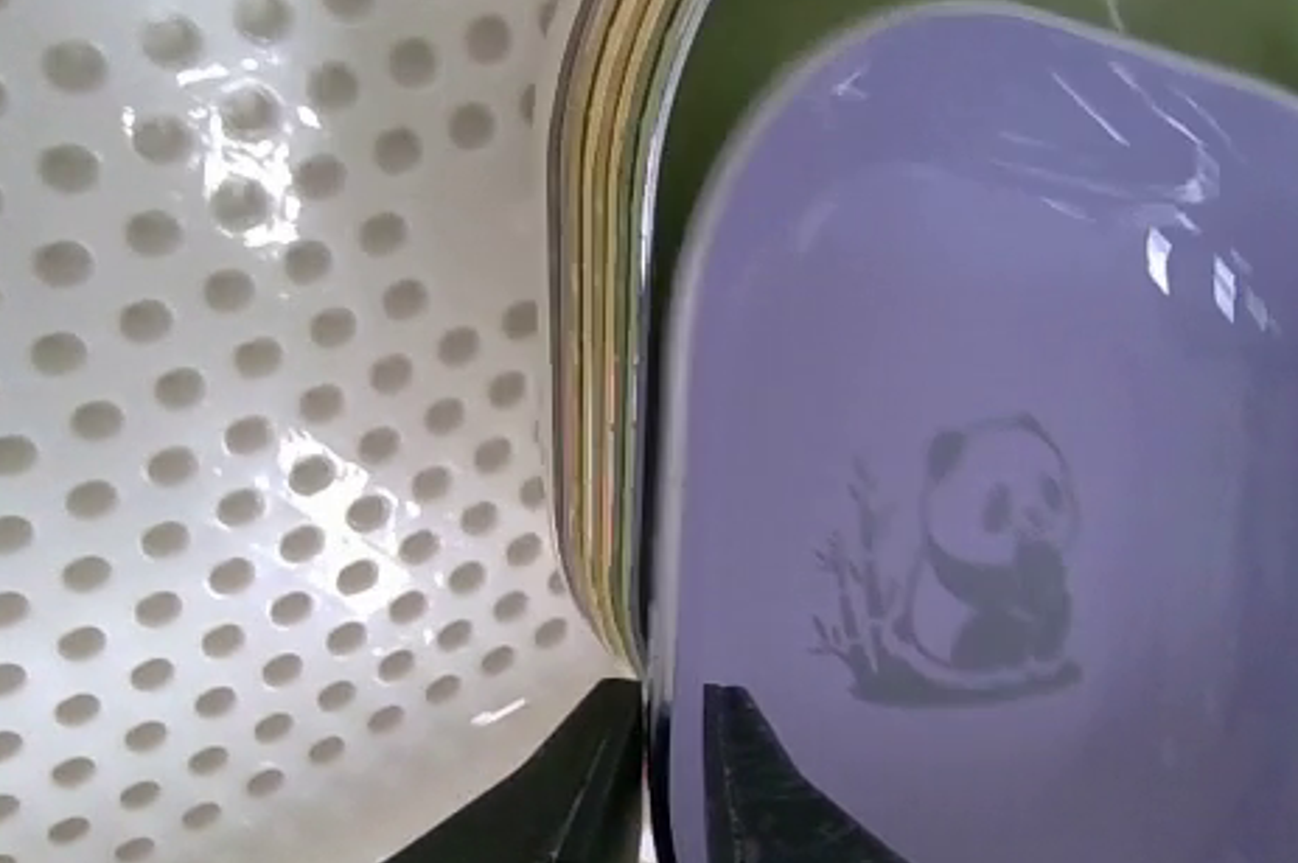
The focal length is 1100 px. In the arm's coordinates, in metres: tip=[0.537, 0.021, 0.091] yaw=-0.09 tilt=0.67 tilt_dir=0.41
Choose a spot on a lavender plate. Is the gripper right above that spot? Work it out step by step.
Lavender plate: pixel (1044, 432)
Where the gripper would land: (562, 598)
Error right in the picture ≈ 0.075 m
Error up in the picture ≈ 0.017 m
Picture right, in the arm's axes = (cos(yaw), sin(yaw)) = (cos(-0.09), sin(-0.09)) = (0.996, -0.090)
Picture up, in the arm's axes = (-sin(yaw), cos(yaw)) = (0.090, 0.996)
Move = error right × picture right + error up × picture up = 0.075 × (0.996, -0.090) + 0.017 × (0.090, 0.996) = (0.076, 0.010) m
Goal = tip + move = (0.537, 0.021) + (0.076, 0.010) = (0.613, 0.031) m
Distance to move = √(0.076² + 0.010²) = 0.077 m
Lined up (within 0.02 m)? 0.077 ≥ 0.02, so no
